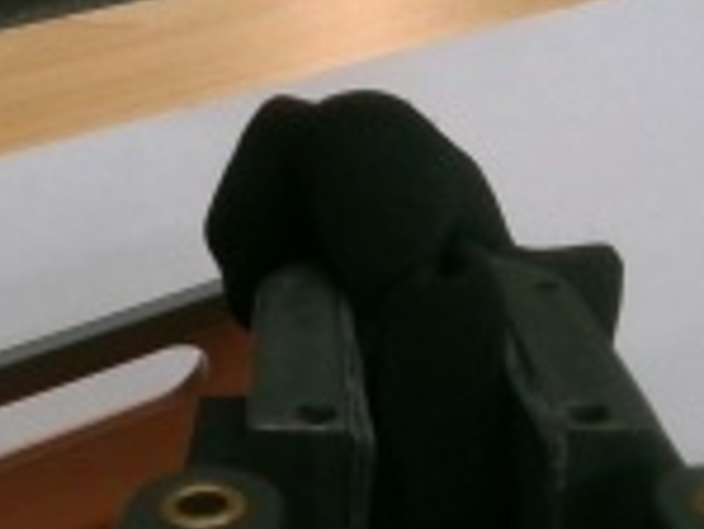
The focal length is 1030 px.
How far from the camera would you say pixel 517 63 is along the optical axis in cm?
46.6

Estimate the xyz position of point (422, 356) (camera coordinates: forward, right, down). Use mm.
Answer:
(92, 6, 8)

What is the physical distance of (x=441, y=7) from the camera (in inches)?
20.50

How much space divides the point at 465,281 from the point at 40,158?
312 millimetres

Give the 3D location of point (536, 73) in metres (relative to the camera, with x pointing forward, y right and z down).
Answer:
(0.463, 0.081, -0.085)

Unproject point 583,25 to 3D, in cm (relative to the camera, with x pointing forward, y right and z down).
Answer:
(49.2, 10.8, -11.3)

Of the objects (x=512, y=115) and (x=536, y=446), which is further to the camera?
(x=512, y=115)

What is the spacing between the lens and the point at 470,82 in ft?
1.484

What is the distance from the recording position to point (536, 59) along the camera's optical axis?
47.0cm

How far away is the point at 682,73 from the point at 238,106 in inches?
8.23

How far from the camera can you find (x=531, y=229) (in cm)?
39.9

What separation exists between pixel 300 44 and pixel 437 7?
81 millimetres

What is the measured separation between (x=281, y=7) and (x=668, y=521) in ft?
1.496

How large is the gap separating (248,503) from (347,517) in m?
0.011

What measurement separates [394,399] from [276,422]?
0.047 feet

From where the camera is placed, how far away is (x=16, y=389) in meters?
0.222

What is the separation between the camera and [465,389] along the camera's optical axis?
0.297ft

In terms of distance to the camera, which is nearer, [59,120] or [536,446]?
[536,446]

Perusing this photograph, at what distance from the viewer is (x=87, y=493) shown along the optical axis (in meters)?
0.262

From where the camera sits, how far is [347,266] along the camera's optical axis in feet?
0.339
